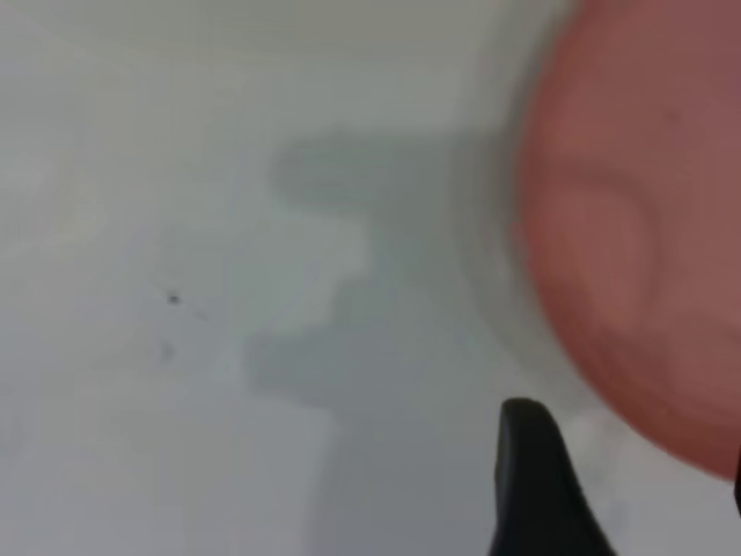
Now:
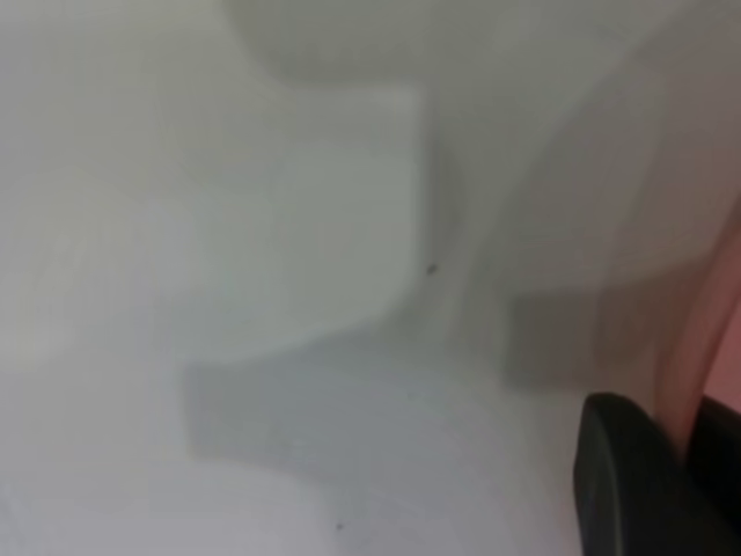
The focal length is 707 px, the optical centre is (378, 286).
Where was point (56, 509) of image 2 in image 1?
[246, 65]
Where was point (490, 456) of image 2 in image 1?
[495, 117]
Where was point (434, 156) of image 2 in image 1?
out of view
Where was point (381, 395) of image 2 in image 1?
[452, 60]
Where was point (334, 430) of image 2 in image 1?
[419, 72]
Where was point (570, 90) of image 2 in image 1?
out of view
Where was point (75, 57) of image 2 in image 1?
out of view
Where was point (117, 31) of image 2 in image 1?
out of view
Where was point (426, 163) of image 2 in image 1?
out of view
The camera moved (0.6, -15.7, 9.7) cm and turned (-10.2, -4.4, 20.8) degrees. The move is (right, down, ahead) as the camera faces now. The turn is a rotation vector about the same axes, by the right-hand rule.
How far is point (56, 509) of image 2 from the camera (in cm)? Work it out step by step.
Match in image 1: (246, 65)
Lens distortion: small
With the camera's turn undone = (246, 65) rotated by (10.2, 4.4, -20.8) degrees = (197, -18)
Shift in y = -18 - 509 = -527 px
Pixels from centre = -18 - 286 = -304 px
Depth = (focal length * move down - pixels from centre * move ahead) / shift = (707 * (-15.7) - (-304) * 9.7) / (-527) = (-11099.9 - (-2948.8)) / (-527) = -8151.1 / (-527) = 15.5 cm
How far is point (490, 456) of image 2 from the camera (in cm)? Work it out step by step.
Match in image 1: (495, 117)
Lens distortion: small
With the camera's turn undone = (495, 117) rotated by (10.2, 4.4, -20.8) degrees = (463, -68)
Shift in y = -68 - 456 = -524 px
Pixels from centre = -68 - 286 = -354 px
Depth = (focal length * move down - pixels from centre * move ahead) / shift = (707 * (-15.7) - (-354) * 9.7) / (-524) = (-11099.9 - (-3433.8)) / (-524) = -7666.1 / (-524) = 14.6 cm
